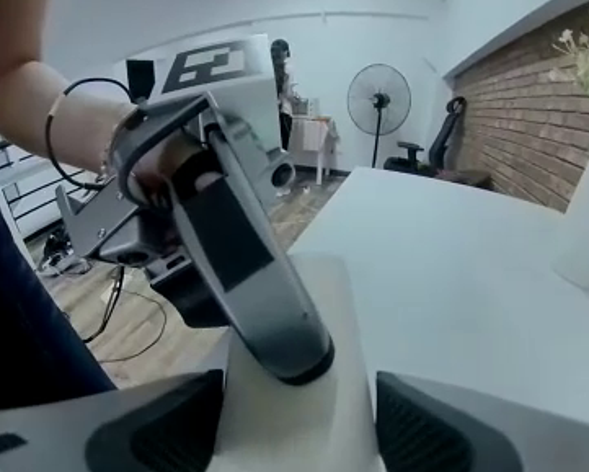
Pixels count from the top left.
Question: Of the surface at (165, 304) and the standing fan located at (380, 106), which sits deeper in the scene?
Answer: The standing fan located at (380, 106)

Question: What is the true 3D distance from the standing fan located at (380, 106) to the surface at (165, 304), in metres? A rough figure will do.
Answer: 2.84 m

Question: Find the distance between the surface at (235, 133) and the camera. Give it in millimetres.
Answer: 129 mm

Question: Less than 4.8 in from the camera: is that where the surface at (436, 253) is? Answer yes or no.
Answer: No

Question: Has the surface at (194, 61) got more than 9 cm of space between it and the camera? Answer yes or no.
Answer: Yes

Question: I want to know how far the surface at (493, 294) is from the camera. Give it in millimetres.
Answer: 202 mm

